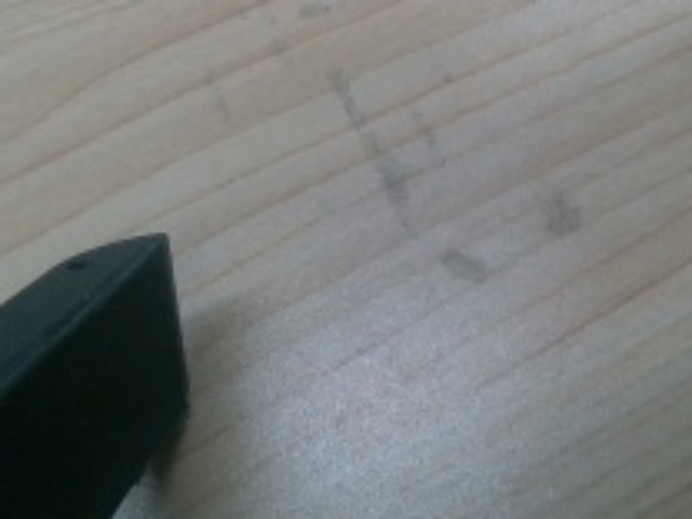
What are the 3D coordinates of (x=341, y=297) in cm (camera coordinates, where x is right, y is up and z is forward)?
(0.0, -0.6, 11.4)

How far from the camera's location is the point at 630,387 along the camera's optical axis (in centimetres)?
10.3

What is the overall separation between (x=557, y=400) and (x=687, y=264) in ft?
0.100

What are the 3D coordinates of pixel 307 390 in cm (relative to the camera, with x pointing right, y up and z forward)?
(-0.5, -1.9, 11.0)

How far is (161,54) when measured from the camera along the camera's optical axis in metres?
0.134

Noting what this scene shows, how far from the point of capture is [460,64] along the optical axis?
125mm

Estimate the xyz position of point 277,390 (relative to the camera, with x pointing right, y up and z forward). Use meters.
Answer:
(-0.009, -0.019, 0.111)

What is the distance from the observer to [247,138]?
12.6 centimetres

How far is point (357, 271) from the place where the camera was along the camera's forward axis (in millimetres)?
115

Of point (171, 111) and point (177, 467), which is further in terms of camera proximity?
point (171, 111)

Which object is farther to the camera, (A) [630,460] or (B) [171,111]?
(B) [171,111]

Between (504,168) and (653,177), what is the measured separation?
0.082 ft

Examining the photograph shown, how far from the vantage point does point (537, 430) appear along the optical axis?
0.103 metres

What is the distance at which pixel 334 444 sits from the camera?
0.352 feet

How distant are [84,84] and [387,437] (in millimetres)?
81

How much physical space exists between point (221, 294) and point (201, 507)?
0.102 feet

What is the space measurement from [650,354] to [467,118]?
49 mm

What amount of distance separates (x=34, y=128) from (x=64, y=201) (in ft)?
0.052

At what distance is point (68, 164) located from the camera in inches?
5.06

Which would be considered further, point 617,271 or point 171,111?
point 171,111

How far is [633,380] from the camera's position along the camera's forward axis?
4.07 inches
